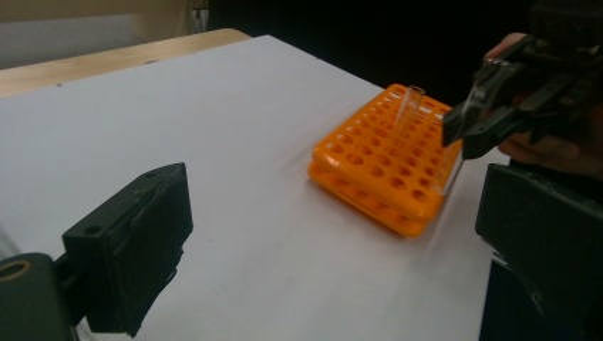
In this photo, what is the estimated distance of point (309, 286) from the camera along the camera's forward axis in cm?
23.6

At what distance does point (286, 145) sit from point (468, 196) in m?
0.223

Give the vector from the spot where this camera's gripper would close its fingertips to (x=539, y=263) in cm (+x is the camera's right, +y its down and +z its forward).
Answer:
(4.7, 1.6, -4.0)

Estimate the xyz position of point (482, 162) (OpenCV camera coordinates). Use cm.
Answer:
(25.6, -1.0, 42.9)

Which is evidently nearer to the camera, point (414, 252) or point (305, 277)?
point (305, 277)

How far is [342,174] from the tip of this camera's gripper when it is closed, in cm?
17.3

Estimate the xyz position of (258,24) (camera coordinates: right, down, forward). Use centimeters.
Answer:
(-18.6, -65.0, 137.5)

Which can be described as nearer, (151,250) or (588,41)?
(151,250)

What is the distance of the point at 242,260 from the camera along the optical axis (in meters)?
0.241

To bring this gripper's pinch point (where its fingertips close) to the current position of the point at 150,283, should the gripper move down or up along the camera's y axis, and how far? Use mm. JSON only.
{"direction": "down", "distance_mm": 20}

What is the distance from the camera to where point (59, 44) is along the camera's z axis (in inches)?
64.74

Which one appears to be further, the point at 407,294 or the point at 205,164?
the point at 205,164

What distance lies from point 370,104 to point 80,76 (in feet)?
1.284

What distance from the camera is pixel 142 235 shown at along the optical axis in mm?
68

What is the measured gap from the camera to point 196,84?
0.429 meters

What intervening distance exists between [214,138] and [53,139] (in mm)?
150

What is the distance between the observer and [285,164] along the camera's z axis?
340 millimetres

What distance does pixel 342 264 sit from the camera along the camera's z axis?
25.7 centimetres

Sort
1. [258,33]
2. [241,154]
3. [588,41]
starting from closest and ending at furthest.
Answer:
[588,41] < [241,154] < [258,33]

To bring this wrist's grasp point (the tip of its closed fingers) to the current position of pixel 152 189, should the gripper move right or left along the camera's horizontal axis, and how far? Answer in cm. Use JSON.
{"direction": "left", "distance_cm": 4.6}

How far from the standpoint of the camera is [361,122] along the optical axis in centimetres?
35.2

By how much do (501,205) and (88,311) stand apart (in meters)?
0.102

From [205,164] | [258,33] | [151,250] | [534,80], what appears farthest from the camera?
[258,33]

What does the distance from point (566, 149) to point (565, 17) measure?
0.367 feet

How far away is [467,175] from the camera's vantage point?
395 millimetres

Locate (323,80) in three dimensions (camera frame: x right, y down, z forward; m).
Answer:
(0.041, -0.153, 0.527)

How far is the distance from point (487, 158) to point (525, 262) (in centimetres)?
42.4
